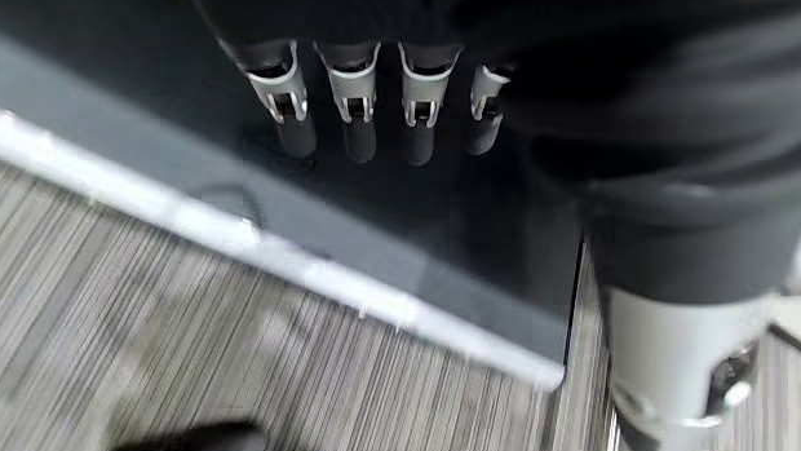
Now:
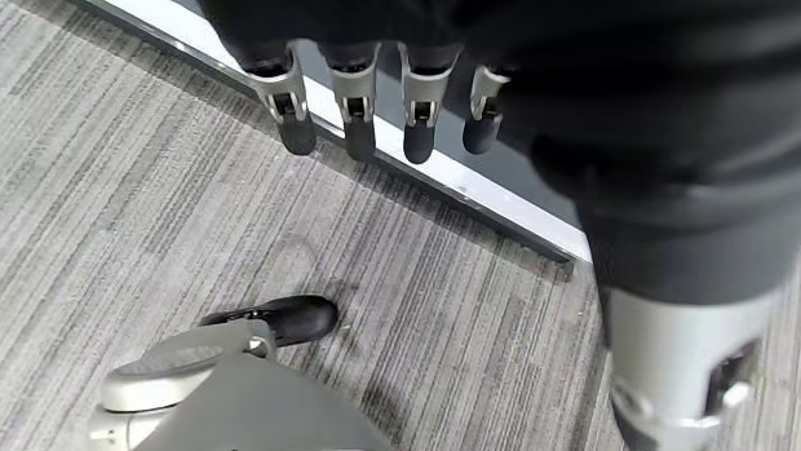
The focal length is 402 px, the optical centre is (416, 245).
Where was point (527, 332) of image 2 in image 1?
[480, 434]
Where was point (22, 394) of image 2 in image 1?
out of view
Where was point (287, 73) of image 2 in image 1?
on the gripper
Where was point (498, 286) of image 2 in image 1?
[451, 388]
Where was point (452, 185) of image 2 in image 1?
[403, 317]
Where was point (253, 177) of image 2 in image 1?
[184, 307]
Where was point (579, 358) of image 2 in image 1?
out of view
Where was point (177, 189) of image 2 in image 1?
[94, 333]
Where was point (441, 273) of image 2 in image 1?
[392, 384]
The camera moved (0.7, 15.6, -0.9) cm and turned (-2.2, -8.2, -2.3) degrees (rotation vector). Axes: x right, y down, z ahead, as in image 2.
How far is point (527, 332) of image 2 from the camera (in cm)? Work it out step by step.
Match in image 1: (480, 434)
Lens distortion: small
Without the rotation = (480, 434) rotated by (2.2, 8.2, 2.3) degrees = (532, 425)
Shift in y = 425 - 332 = 93 px
Pixels from centre = 425 - 245 = 180 px
Depth = (focal length * move down - pixels from centre * move ahead) / shift = (402 * 15.6 - 180 * (-0.9)) / 93 = (6271.2 - (-162)) / 93 = 6433.2 / 93 = 69.2 cm
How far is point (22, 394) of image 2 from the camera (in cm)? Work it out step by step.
Match in image 1: out of view, so can't triangulate
Depth by eye ~ 47.7 cm
